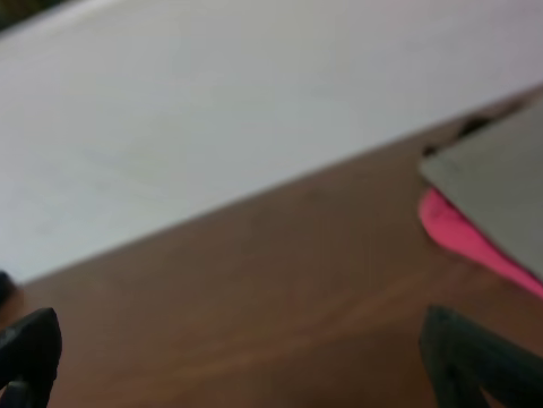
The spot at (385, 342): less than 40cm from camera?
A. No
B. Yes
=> B
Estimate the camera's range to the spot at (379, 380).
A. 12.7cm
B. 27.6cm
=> B
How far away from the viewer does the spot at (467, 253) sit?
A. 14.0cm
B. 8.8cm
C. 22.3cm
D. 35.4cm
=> D
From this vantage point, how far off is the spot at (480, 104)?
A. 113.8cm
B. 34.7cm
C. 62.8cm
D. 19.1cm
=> C
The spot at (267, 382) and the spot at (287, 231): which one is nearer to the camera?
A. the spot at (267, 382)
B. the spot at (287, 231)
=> A
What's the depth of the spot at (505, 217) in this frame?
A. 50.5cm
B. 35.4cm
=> B
